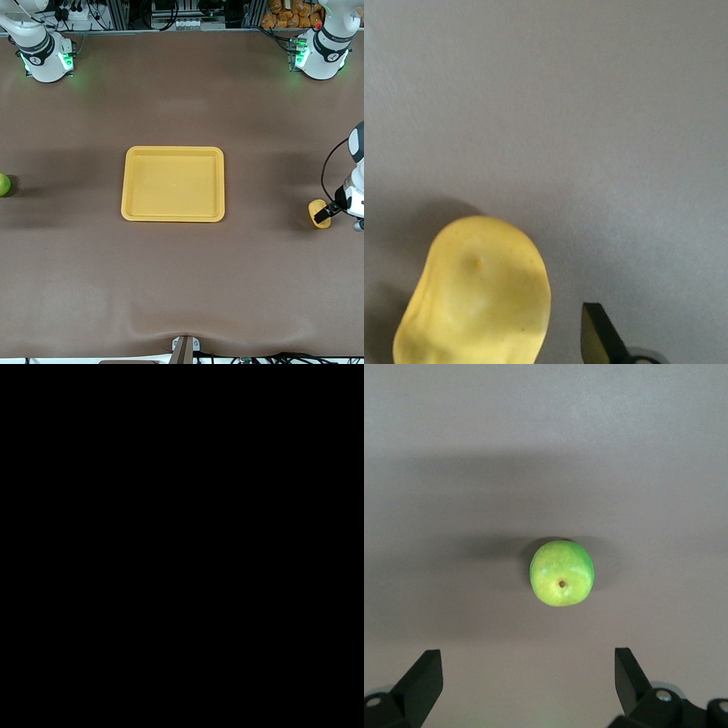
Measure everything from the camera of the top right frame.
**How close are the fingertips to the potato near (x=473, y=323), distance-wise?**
25 mm.

